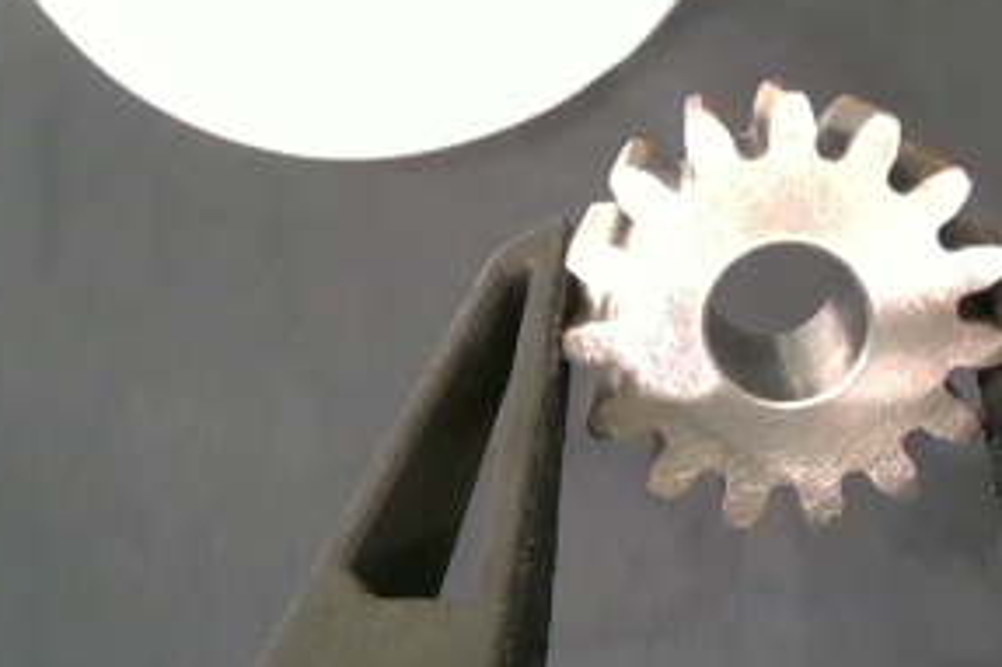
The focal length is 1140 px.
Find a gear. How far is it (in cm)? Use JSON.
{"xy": [794, 406], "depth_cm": 10.7}
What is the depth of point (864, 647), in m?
0.221
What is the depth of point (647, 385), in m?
0.106
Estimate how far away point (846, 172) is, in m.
0.102
